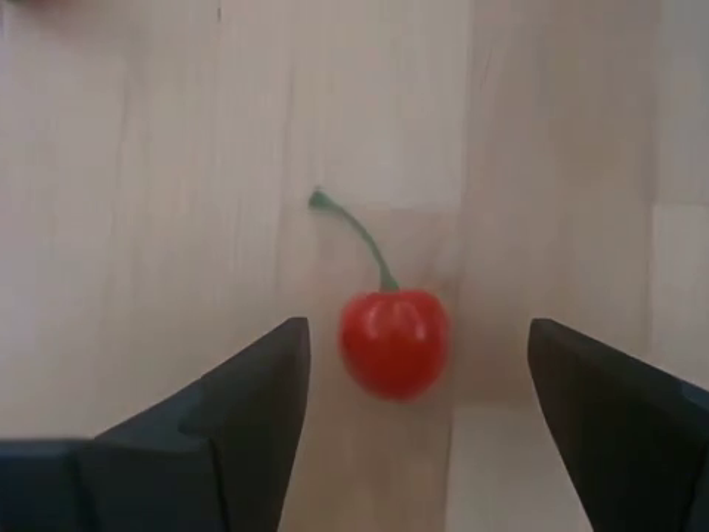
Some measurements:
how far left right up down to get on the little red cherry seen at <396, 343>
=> left by 0.4 cm, up by 0.2 cm
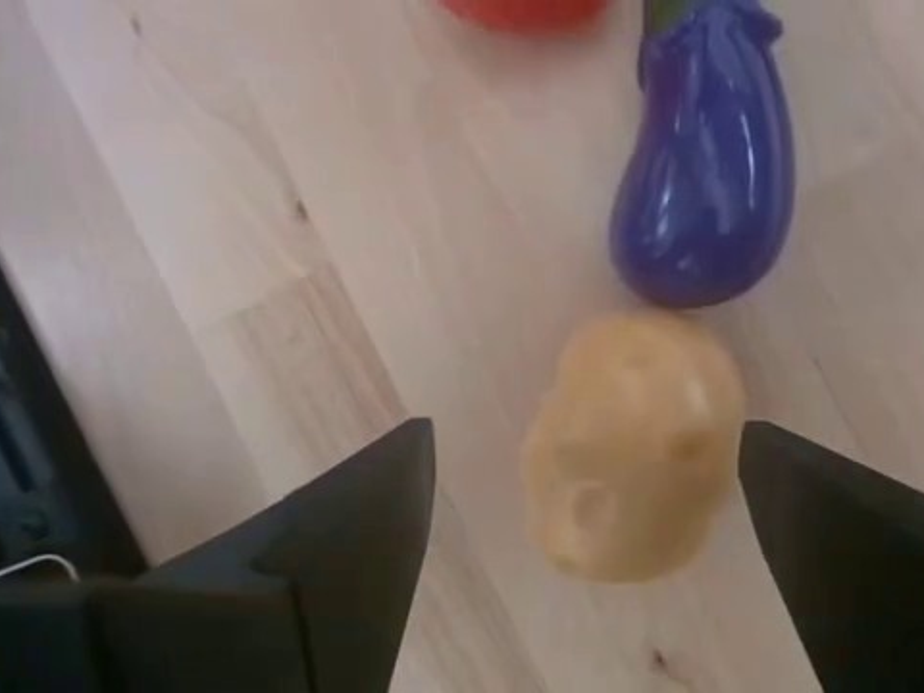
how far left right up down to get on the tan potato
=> right by 0.6 cm, down by 0.6 cm
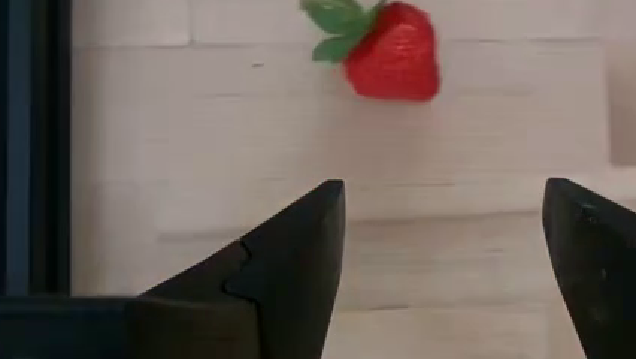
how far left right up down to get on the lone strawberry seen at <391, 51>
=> left by 0.9 cm, up by 2.4 cm
